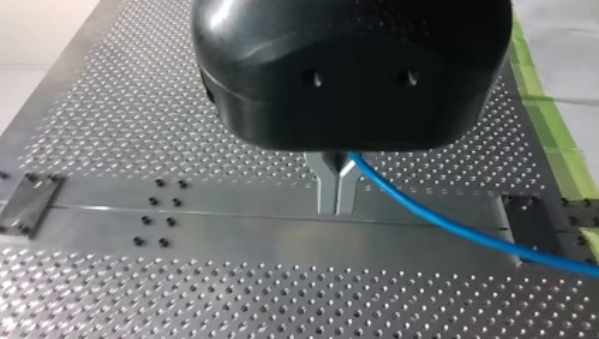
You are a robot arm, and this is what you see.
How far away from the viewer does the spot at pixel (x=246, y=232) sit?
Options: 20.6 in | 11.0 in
20.6 in
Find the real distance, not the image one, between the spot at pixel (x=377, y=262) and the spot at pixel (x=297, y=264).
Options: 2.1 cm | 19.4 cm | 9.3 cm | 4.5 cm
9.3 cm
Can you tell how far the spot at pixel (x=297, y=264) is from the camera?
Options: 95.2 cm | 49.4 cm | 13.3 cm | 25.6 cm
49.4 cm
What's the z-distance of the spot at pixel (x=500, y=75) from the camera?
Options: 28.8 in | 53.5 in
28.8 in
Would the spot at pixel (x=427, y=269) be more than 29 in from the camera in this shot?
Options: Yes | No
No
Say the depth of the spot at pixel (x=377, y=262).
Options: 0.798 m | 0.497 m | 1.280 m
0.497 m
